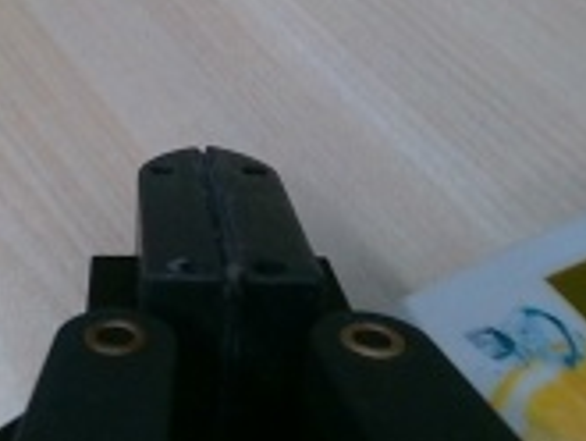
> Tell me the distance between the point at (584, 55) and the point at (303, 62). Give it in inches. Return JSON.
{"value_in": 1.8}
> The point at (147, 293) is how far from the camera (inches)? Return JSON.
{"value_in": 3.0}
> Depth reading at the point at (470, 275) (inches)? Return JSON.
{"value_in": 5.0}
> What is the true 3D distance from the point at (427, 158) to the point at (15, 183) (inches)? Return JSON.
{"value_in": 2.8}
